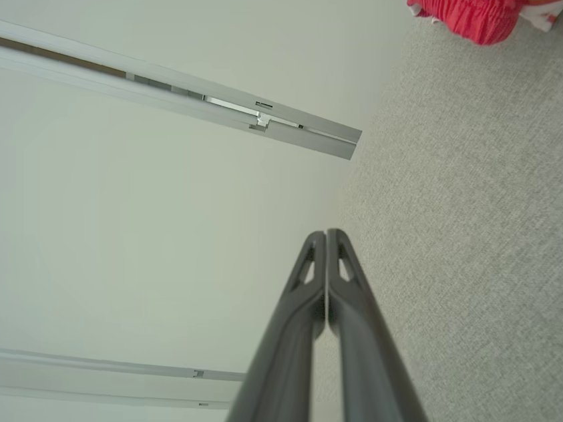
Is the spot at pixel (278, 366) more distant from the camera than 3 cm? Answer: yes
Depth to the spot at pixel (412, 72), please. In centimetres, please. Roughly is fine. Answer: ~30 cm
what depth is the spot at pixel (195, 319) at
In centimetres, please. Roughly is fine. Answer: ~109 cm
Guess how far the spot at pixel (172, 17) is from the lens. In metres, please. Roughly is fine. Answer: ~0.61 m
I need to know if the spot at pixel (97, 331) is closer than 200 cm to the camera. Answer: yes
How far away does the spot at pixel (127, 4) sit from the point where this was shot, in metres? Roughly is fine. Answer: ~0.59 m
